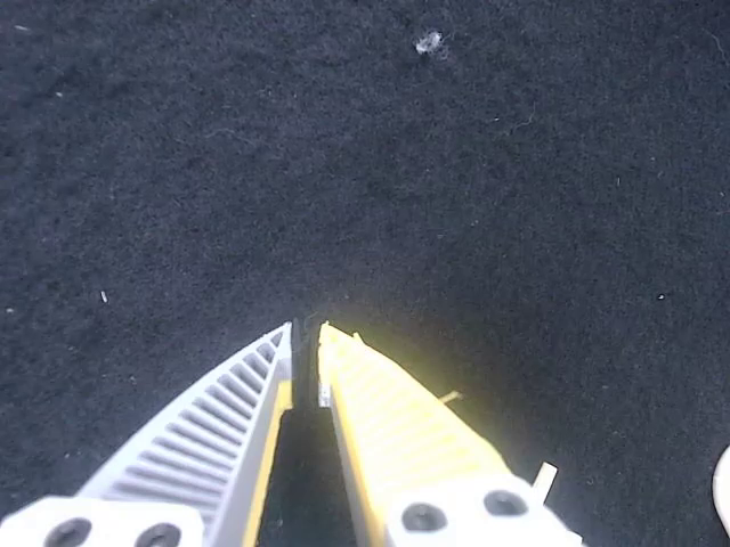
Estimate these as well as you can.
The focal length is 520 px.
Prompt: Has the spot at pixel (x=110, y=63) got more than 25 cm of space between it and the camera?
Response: no

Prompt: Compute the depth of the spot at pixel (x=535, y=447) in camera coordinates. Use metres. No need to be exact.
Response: 0.17

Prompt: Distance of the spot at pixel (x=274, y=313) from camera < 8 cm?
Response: no

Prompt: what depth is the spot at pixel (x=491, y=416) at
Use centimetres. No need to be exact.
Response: 17

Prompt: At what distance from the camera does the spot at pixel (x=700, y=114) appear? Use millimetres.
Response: 198

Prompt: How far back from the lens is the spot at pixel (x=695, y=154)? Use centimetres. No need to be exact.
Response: 20

